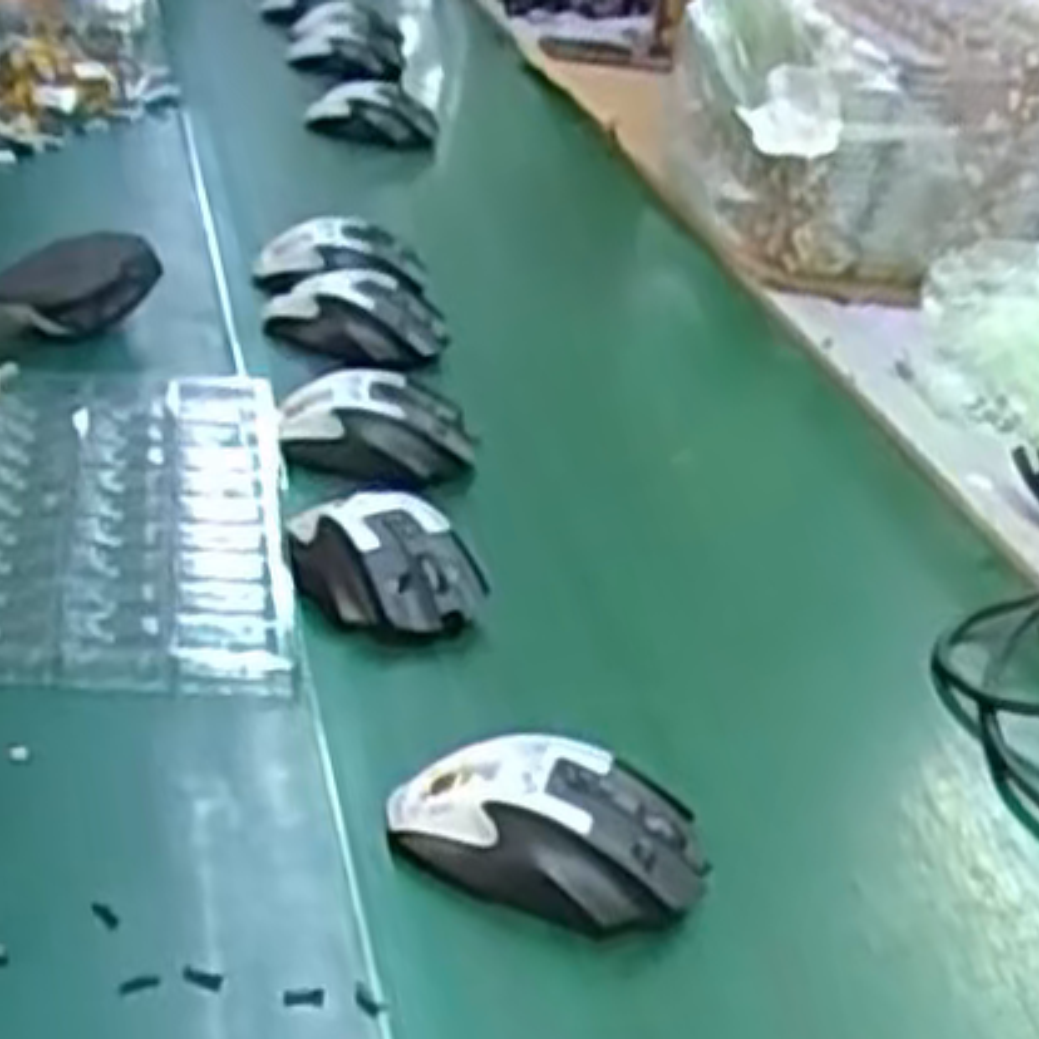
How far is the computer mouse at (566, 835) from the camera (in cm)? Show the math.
Endpoints: (396, 786), (705, 890)
True size ≈ 12.3 cm
Size in the image = √((705 - 396)² + (890 - 786)²) = 326 px
Focal length ≈ 1800 px
Distance from the camera = focal length · true size / size in the image = 1800 · 12.3 / 326 = 67.9 cm
